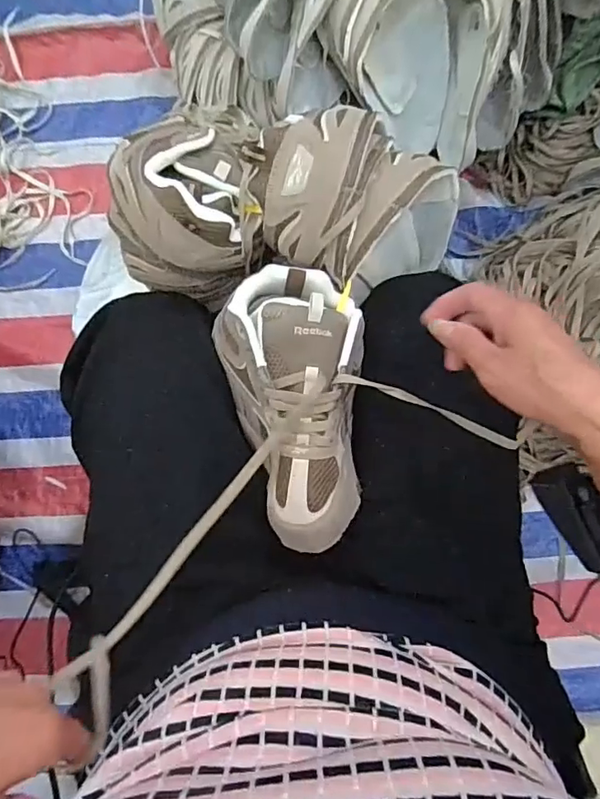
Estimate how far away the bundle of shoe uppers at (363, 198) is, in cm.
50.4
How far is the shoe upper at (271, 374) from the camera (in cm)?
44.0
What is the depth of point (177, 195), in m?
0.423
